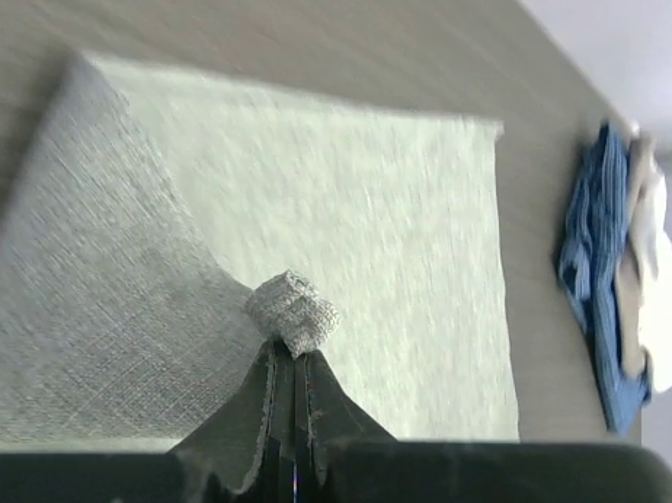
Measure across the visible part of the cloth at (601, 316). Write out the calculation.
Physical size ≈ 30.9 cm
Opposite edges: (586, 150), (612, 431)
Size in the image = √((612 - 586)² + (431 - 150)²) = 282 px
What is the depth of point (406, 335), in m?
0.339
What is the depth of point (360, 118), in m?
0.315
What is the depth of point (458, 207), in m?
0.394
